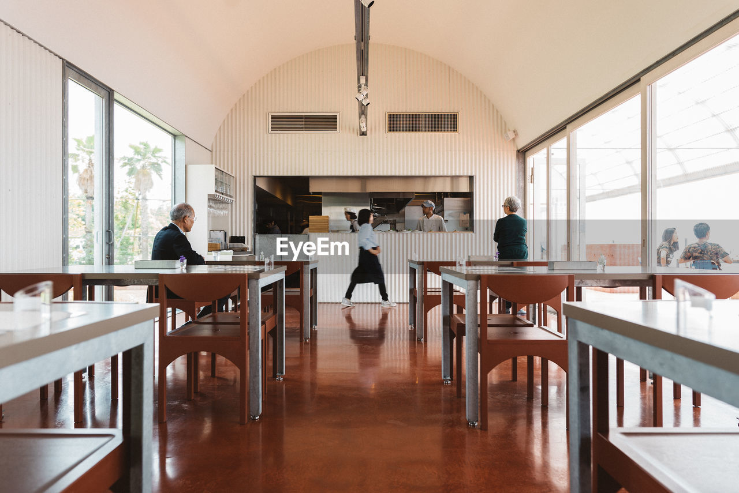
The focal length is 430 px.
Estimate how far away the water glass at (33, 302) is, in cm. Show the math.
Edge pixels: (13, 297), (52, 297)
Physical size ~ 7.9 cm
Size in the image = 52 - 13 = 39 px
Distance from the camera = focal length * physical size / size in the image = 430 * 7.9 / 39 = 87.1 cm
